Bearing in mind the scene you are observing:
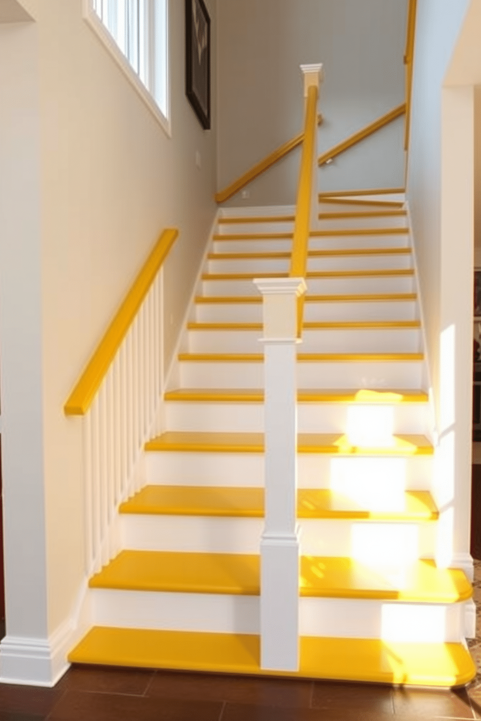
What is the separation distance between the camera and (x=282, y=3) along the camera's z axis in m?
5.98

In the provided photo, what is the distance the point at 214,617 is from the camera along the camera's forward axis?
96.0 inches

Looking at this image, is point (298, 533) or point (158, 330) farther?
point (158, 330)

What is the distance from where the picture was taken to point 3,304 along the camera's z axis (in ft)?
7.07

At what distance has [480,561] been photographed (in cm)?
332

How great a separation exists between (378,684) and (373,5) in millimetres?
5750

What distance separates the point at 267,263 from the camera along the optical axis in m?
4.61

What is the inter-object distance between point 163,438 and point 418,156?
86.8 inches

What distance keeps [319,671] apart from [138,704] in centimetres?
60

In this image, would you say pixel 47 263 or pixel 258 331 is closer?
pixel 47 263

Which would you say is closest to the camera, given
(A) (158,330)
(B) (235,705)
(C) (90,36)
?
(B) (235,705)

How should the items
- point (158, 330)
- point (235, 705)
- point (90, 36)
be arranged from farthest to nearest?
point (158, 330), point (90, 36), point (235, 705)

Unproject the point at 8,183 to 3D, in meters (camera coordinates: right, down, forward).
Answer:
(-0.74, -0.57, 2.10)

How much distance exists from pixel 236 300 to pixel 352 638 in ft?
7.71

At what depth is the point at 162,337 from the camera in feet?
11.4

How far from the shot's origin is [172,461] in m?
3.05

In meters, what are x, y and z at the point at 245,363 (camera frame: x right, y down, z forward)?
(0.03, 0.02, 3.72)

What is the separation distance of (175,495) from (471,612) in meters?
1.28

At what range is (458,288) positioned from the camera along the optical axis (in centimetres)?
266

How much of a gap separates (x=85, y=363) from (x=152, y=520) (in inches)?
28.9

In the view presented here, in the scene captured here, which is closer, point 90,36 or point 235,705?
point 235,705

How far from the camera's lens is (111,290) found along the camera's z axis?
110 inches

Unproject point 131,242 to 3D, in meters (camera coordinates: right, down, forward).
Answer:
(-0.51, -0.55, 3.06)
